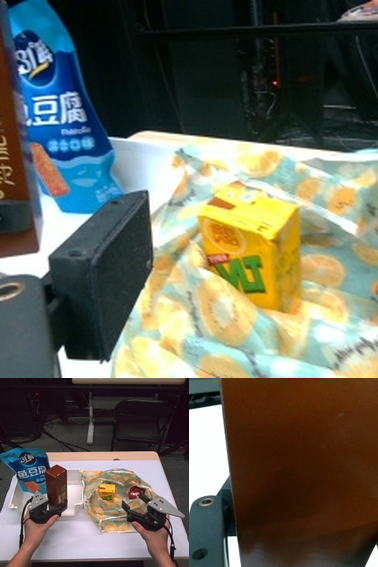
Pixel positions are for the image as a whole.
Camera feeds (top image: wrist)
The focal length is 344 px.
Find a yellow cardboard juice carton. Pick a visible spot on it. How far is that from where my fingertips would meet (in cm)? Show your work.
Where the fingertips would meet: pixel (268, 208), depth ~ 11.2 cm
Yellow cardboard juice carton: pixel (251, 243), depth ~ 23.0 cm
Ahead = object depth - fingertip depth = 23.0 - 11.2 = 11.8 cm
Right of the fingertips ~ -0.3 cm
Down from the fingertips ~ 3.0 cm
Distance = sqrt(ahead**2 + right**2 + down**2) = sqrt(11.8**2 + (-0.3)**2 + 3.0**2) = 12.2 cm
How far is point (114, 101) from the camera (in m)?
1.647
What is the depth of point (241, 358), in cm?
19.9
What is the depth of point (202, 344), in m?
0.221
